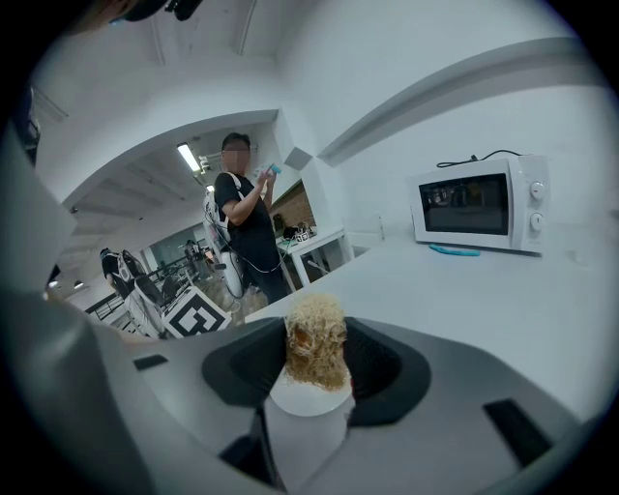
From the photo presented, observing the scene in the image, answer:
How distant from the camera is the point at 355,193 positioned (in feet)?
4.16

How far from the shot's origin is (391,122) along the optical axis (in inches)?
28.15

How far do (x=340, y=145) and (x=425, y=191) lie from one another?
1.06 m

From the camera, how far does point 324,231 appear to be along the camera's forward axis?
131.6 cm

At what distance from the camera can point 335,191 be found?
1.42 m

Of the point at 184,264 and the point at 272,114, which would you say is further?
the point at 184,264

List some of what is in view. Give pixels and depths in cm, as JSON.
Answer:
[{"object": "scrubber", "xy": [314, 339], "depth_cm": 9.5}]

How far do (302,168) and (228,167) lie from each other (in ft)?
2.99

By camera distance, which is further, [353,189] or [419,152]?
[353,189]

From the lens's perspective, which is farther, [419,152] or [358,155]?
[358,155]

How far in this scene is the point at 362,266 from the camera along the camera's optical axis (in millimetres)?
491

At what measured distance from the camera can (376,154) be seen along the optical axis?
3.022 feet

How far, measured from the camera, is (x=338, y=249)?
159.7 cm

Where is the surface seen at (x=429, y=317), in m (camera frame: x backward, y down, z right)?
(-0.213, 0.131, 0.212)

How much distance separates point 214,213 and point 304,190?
1527 millimetres

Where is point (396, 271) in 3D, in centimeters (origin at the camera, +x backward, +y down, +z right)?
(-39.4, 7.2, 23.8)

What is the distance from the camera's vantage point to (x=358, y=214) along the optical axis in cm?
132.9

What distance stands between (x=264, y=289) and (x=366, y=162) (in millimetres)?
1230
